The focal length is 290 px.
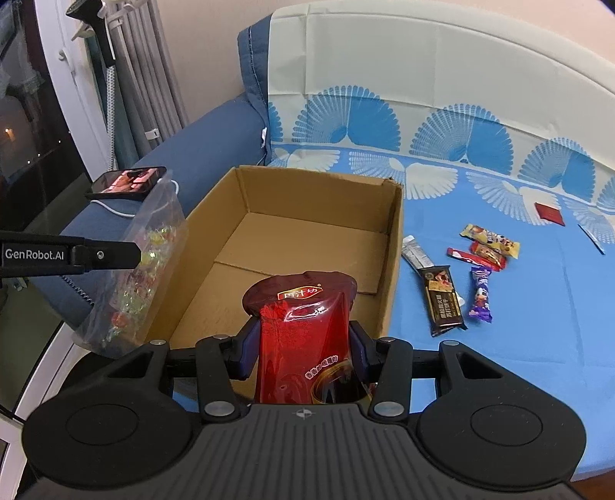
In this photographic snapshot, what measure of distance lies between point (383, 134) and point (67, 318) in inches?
28.77

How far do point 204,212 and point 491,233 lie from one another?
494 millimetres

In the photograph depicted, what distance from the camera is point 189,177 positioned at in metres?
0.471

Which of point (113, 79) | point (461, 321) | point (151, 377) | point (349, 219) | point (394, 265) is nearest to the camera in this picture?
point (151, 377)

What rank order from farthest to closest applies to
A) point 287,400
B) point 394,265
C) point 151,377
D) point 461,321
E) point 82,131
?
point 82,131, point 461,321, point 394,265, point 287,400, point 151,377

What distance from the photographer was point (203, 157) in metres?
0.515

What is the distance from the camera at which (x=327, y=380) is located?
0.118m

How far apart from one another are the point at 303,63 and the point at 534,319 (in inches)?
28.52

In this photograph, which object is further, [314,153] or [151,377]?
[314,153]

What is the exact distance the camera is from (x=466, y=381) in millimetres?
63

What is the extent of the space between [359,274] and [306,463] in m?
0.390

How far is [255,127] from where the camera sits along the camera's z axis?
25.65 inches

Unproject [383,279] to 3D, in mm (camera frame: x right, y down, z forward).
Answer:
(108, 30, 389)

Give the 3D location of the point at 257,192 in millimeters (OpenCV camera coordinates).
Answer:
(-86, -116, 504)

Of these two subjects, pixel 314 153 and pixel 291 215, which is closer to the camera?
pixel 291 215

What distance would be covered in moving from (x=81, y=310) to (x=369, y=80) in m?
0.717

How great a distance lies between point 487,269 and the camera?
1.366 feet

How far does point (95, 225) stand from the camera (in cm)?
35.5

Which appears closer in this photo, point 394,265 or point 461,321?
point 394,265

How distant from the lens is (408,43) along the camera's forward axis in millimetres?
492

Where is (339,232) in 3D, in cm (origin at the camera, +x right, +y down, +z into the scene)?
(5.8, -4.2, 49.0)

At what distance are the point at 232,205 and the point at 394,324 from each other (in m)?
0.332

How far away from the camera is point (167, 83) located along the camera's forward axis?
2.800 ft
